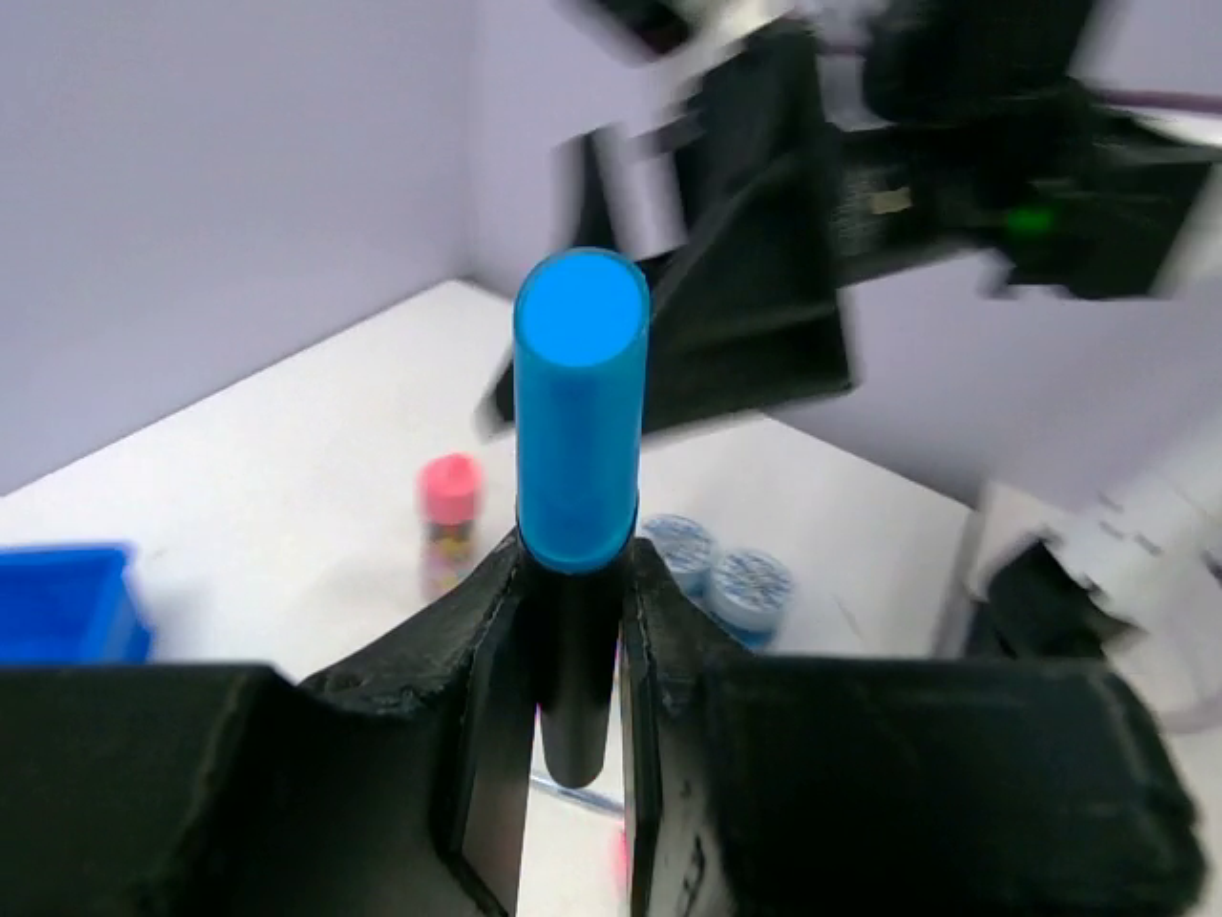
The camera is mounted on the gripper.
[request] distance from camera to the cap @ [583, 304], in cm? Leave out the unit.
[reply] 7.9
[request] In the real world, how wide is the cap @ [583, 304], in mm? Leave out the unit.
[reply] 15
